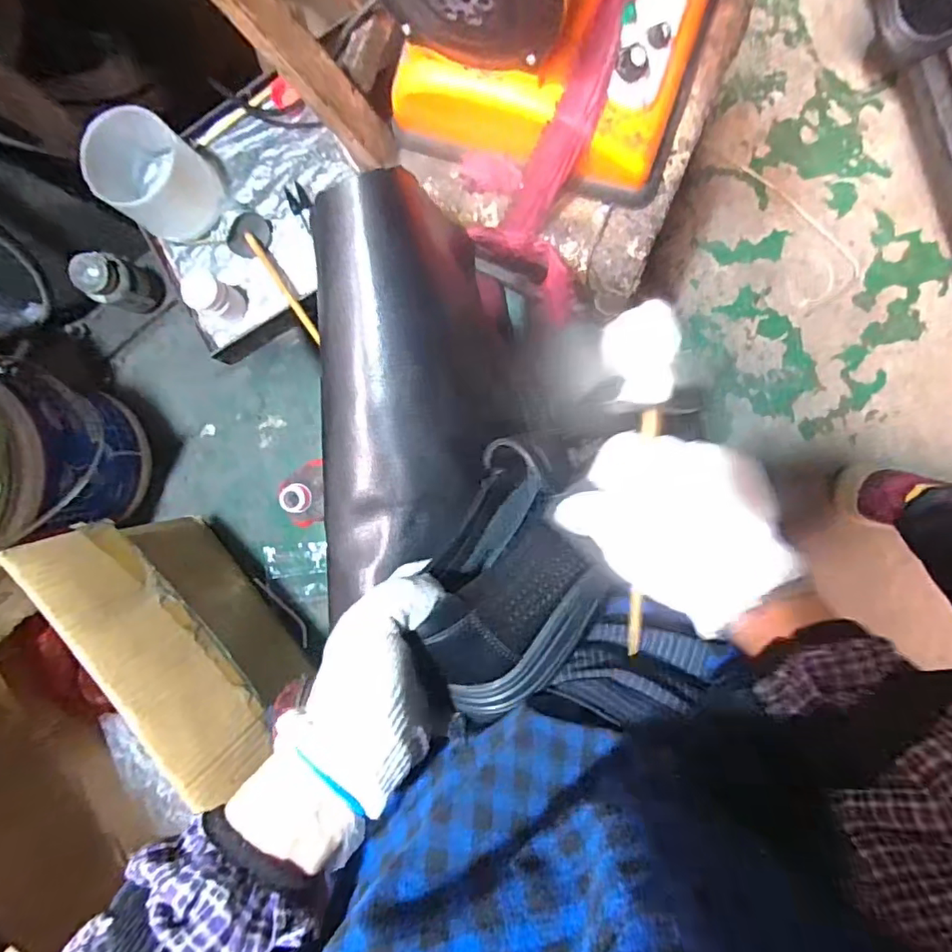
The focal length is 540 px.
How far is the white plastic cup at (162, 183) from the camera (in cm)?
51.1
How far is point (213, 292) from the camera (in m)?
0.50
